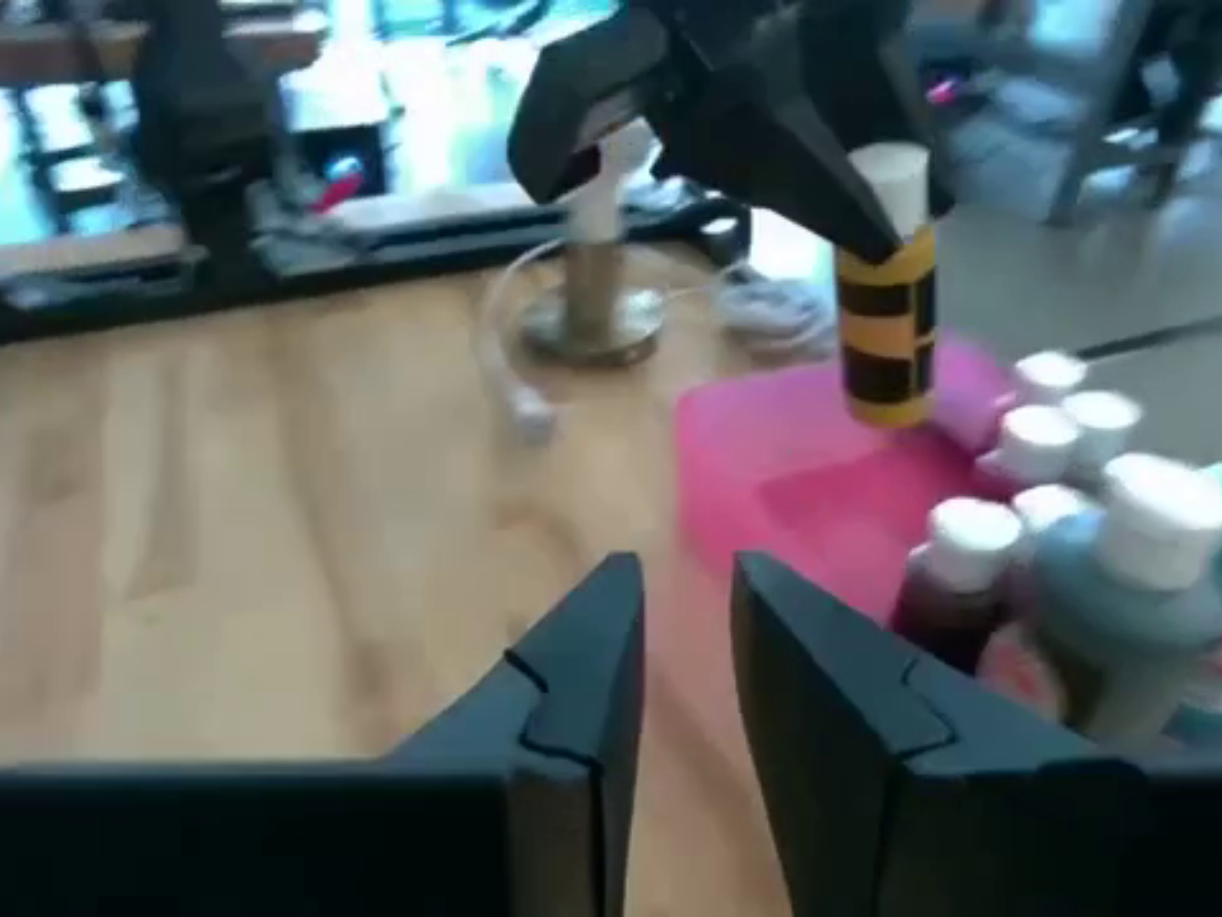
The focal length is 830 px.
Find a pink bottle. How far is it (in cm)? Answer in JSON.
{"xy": [1027, 462], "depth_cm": 34.1}
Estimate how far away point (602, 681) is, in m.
0.070
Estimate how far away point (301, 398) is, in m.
0.515
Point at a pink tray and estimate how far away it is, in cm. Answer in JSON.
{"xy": [813, 487], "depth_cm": 46.1}
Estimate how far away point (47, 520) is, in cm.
41.7
